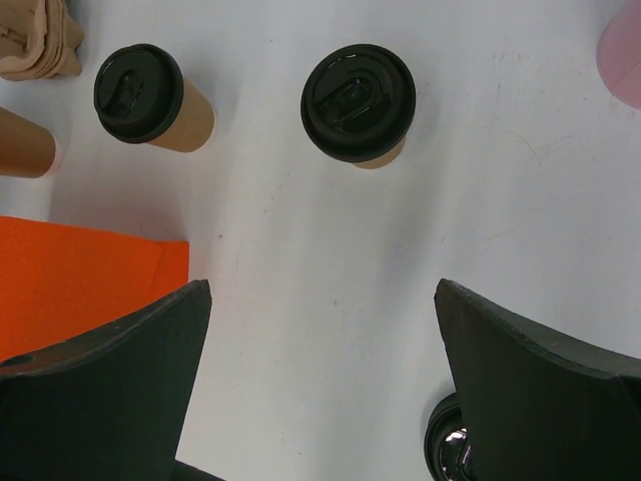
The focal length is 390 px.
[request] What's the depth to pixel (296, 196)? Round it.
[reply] 40 cm from the camera.
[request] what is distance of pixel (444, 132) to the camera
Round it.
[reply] Around 37 cm.
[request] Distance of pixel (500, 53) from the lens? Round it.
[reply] That's 36 cm.
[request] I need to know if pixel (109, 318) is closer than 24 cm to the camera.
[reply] no
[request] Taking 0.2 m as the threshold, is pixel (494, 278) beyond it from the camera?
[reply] yes
